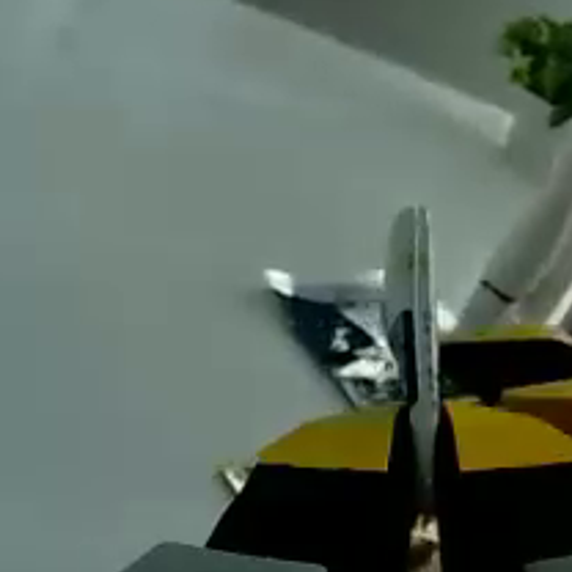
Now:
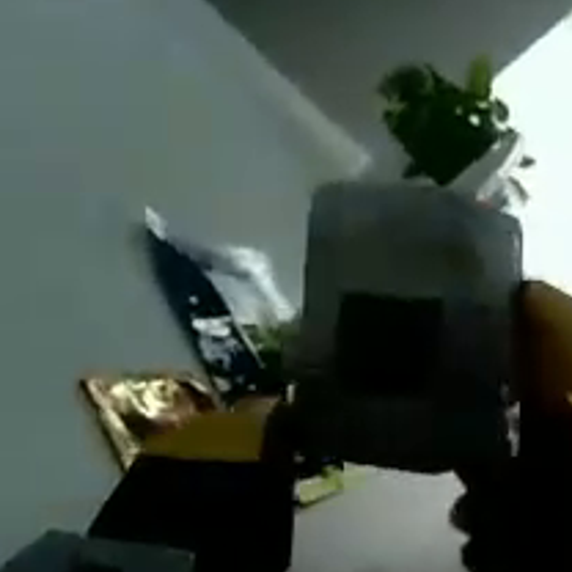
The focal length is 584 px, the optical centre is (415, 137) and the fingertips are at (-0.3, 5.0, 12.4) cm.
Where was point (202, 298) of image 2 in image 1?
[344, 339]
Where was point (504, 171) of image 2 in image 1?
out of view
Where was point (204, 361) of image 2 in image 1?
[352, 403]
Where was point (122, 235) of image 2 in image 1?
[245, 300]
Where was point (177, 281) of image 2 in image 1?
[313, 333]
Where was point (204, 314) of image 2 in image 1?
[348, 359]
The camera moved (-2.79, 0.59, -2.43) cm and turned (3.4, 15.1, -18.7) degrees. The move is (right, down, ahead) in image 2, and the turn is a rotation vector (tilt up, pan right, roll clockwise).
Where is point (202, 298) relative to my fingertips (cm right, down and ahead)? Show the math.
In image 1: (344, 339)
Lens distortion: too large to triangulate
Estimated depth ~ 26.5 cm
Right of the camera ~ -10.4 cm
Down from the camera ~ 7.9 cm
Offset = (right, down, depth) - fingertips = (-10.4, 7.9, 26.5) - (-0.3, 5.0, 12.4) = (-10.1, 2.9, 14.1) cm
If I closed now, would that point be between the fingertips? no
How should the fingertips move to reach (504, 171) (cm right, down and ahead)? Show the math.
In image 1: out of view, so can't triangulate
Estimated depth ~ 35.6 cm
Right of the camera = (x - centre x) * depth / focal length = (504 - 415) * 35.6 / 584 = 5.4 cm
Down from the camera = (y - centre y) * depth / focal length = (171 - 137) * 35.6 / 584 = 2.1 cm
Offset = (right, down, depth) - fingertips = (5.4, 2.1, 35.6) - (-0.3, 5.0, 12.4) = (5.7, -2.9, 23.2) cm
If I closed now, would that point be between the fingertips? no
